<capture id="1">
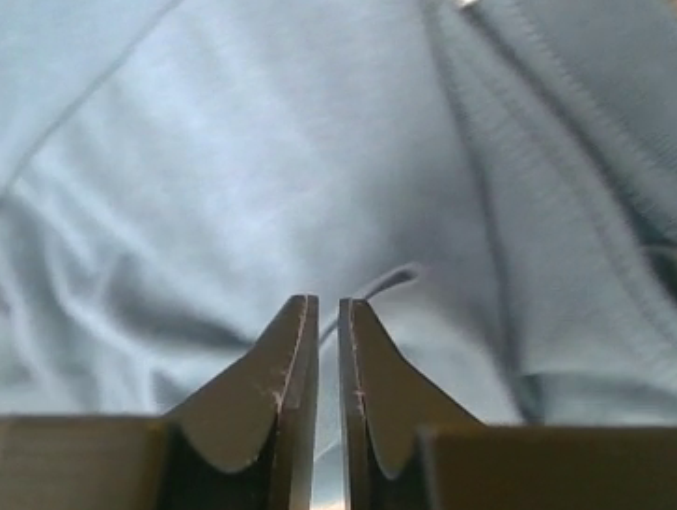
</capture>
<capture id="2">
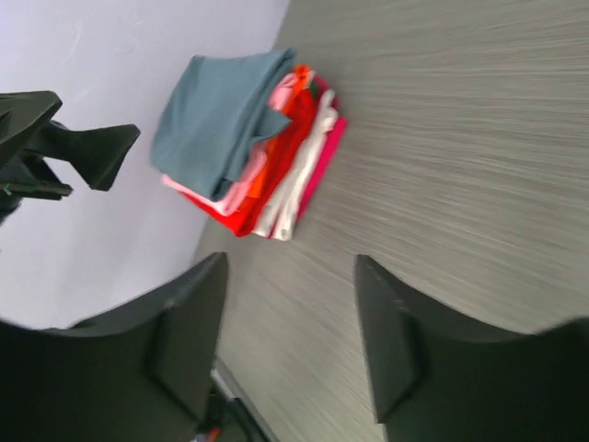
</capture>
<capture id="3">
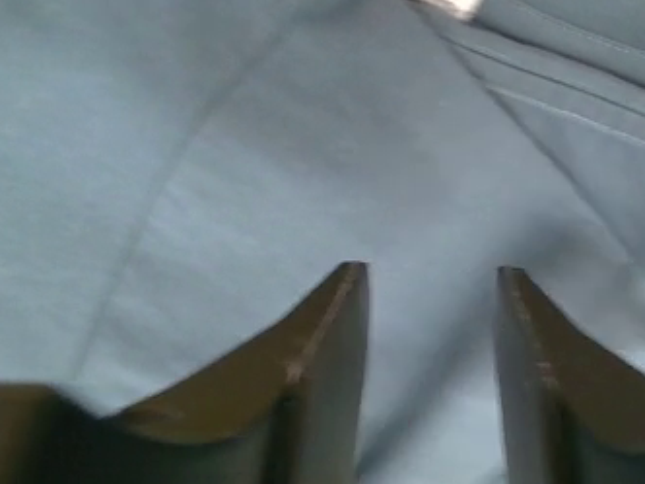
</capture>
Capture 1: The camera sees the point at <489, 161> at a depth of 6.0 inches.
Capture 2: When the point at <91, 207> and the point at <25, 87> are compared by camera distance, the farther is the point at <91, 207>.
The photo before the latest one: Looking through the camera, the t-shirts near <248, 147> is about 17.3 inches away.
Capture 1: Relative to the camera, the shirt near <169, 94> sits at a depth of 7.9 inches.
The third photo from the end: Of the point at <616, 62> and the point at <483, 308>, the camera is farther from the point at <483, 308>.
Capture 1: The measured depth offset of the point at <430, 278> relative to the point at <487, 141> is 1.0 inches.
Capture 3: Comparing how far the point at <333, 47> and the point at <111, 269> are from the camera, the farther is the point at <111, 269>.
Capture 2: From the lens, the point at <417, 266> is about 14.7 inches away.
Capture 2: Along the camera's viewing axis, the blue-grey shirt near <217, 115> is 19.3 inches out.
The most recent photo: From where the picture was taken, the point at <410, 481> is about 9.6 inches away.
